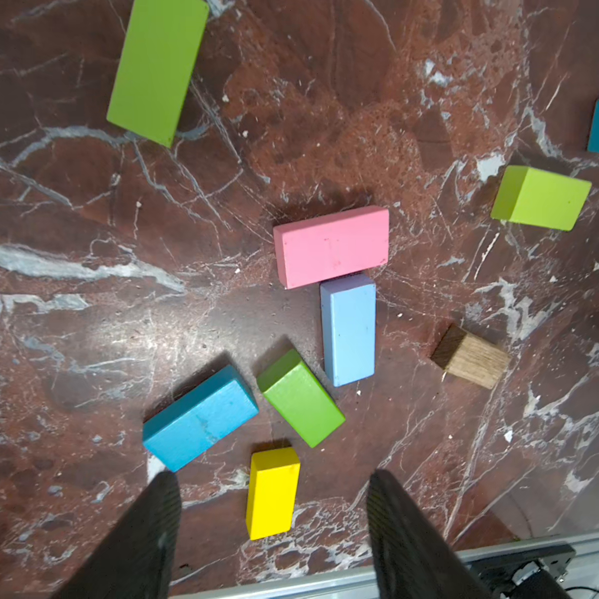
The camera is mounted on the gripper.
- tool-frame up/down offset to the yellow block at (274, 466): Down 10 centimetres
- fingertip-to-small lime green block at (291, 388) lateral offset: Right 1 centimetre
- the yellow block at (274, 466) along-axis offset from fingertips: 9 centimetres
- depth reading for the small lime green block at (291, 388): 20 centimetres
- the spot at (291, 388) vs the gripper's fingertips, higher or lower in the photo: Higher
